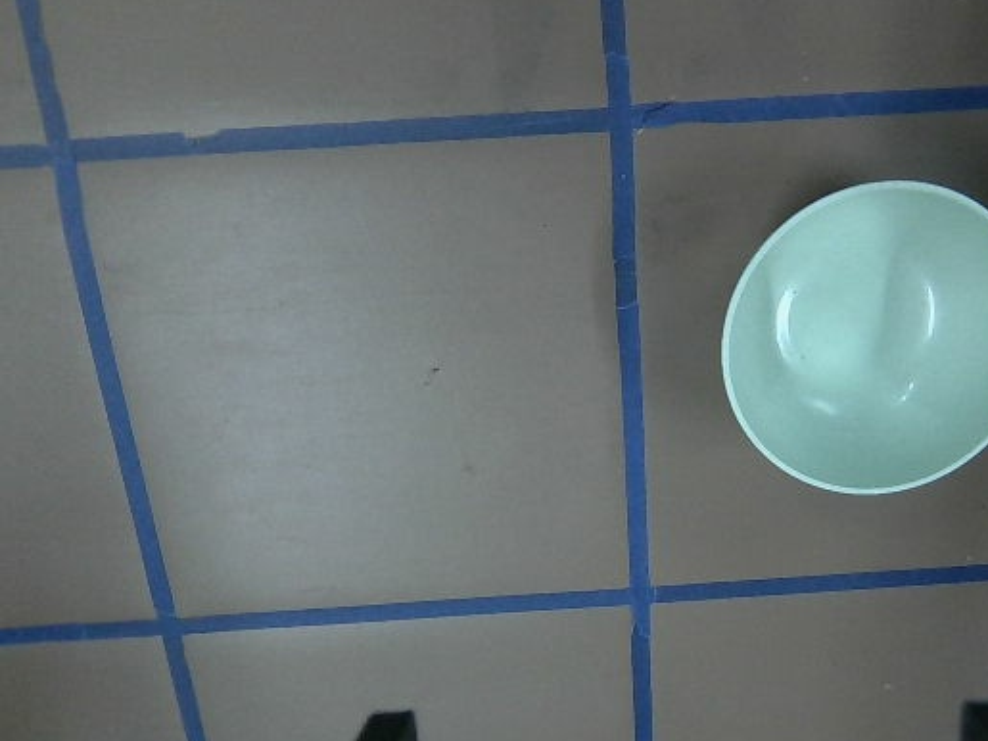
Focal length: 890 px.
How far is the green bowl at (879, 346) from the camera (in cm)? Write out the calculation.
Real size ≈ 13.3 cm
Opposite edges: (881, 183), (881, 492)
Size in pixels = 492 - 183 = 309 px
Distance = focal length · real size / size in pixels = 890 · 13.3 / 309 = 38.3 cm
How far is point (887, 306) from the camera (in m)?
0.42
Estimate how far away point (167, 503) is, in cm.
44.2
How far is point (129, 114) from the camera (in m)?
0.38
